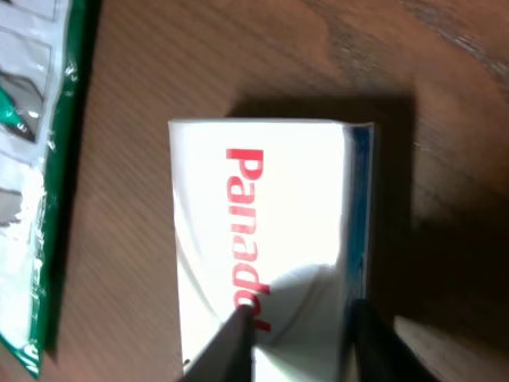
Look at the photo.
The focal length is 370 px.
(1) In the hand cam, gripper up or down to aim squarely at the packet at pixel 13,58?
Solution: Move the hand up.
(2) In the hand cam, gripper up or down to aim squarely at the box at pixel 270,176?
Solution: Move the hand up.
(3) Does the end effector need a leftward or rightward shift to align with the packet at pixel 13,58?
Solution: Left!
